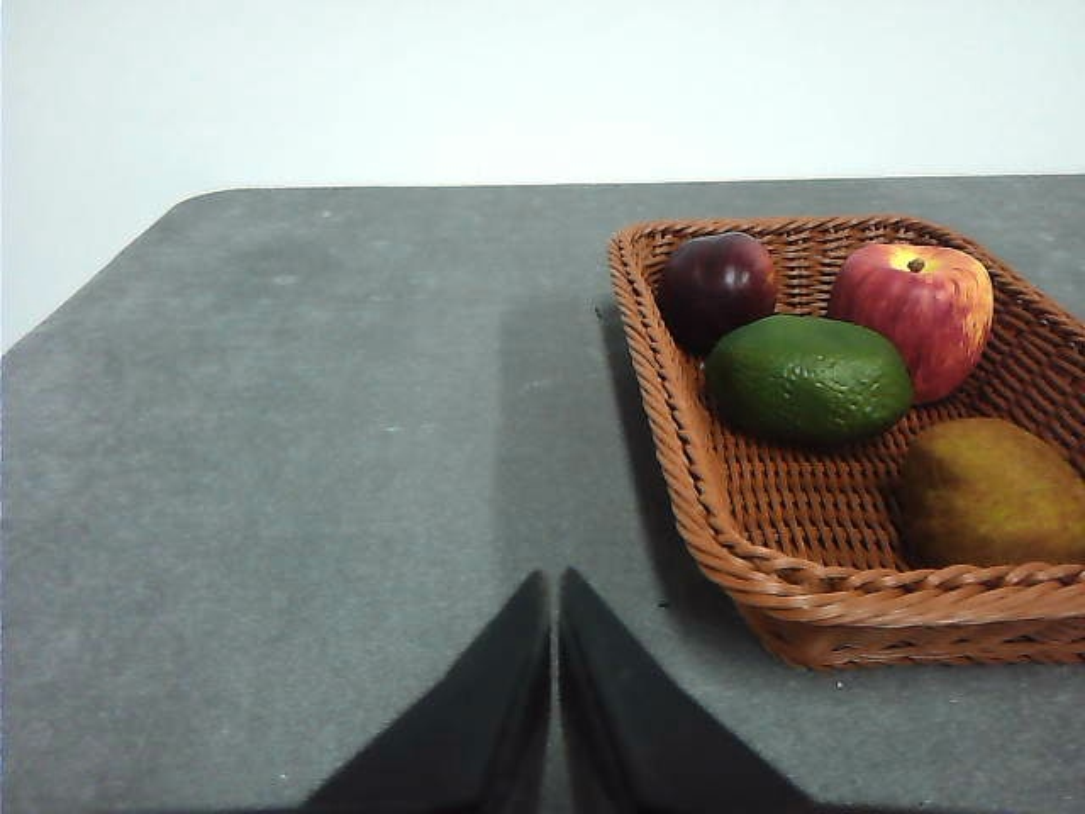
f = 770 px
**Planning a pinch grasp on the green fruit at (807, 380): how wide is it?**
Looks like 5.3 cm.

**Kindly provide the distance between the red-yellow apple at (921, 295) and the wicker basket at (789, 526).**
Around 12.1 cm, point to point.

